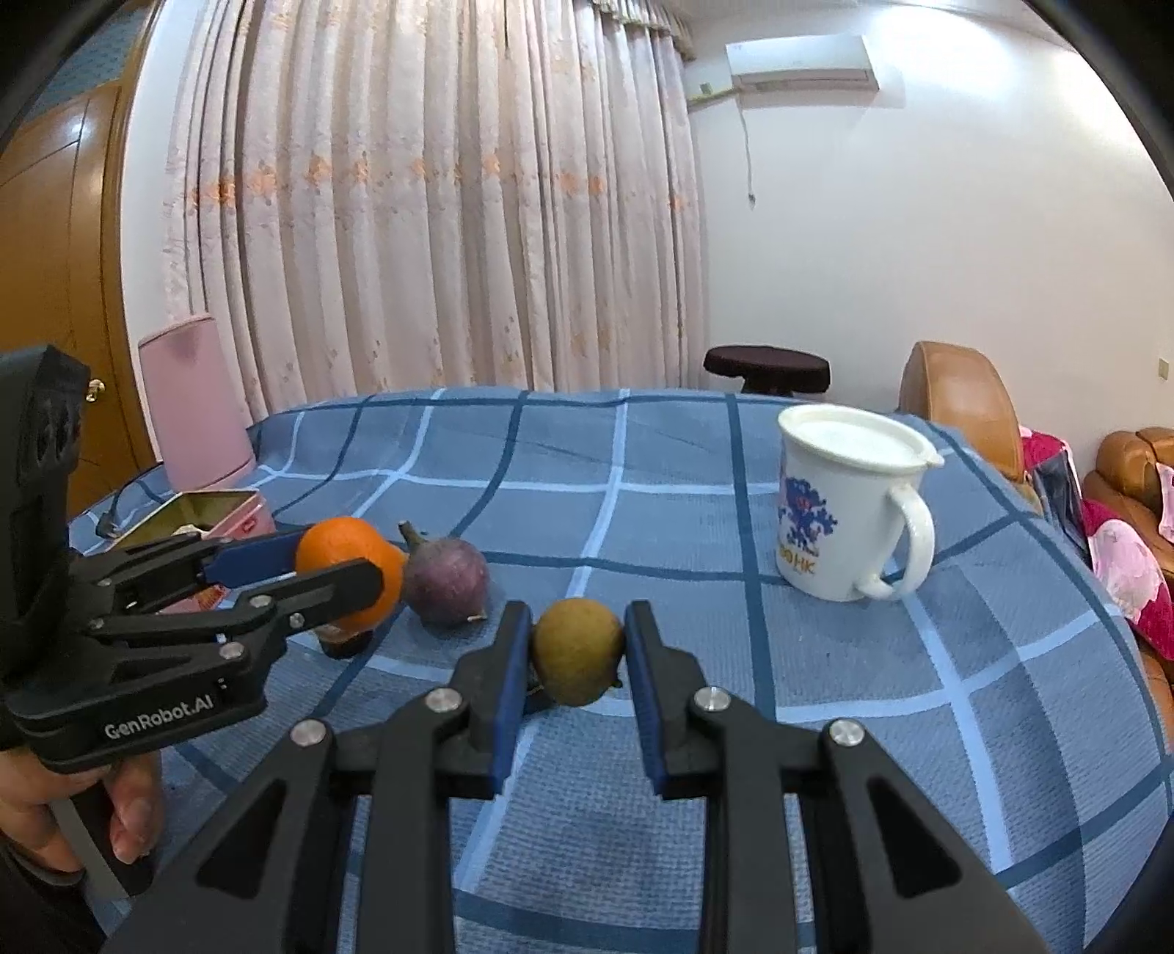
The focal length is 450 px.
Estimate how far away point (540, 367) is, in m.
1.610
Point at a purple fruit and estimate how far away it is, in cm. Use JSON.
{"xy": [446, 574], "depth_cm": 22.2}
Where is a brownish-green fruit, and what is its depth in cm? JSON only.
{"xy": [577, 647], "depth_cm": 10.8}
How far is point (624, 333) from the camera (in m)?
1.984
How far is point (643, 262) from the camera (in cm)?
193.2
